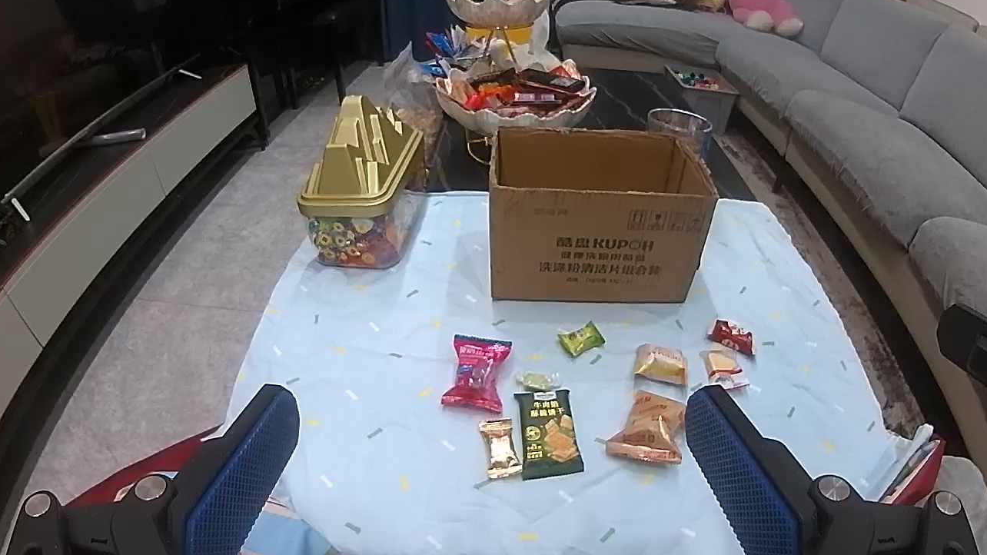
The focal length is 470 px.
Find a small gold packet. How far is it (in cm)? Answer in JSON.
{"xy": [499, 449], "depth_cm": 38.9}
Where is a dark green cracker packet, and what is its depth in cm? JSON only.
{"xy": [547, 436], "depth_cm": 39.3}
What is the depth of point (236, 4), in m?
1.47
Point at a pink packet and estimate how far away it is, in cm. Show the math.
Location: (474, 374)
Endpoints: (470, 410), (482, 338)
Size in pixels = sqrt((482 - 470)**2 + (410 - 338)**2) = 73 px
Real size ~ 7.1 cm
Distance = focal length * real size / size in pixels = 470 * 7.1 / 73 = 45.7 cm
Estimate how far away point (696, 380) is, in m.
0.44
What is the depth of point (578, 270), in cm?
50.3
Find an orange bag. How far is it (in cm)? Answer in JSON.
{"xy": [645, 428], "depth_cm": 36.8}
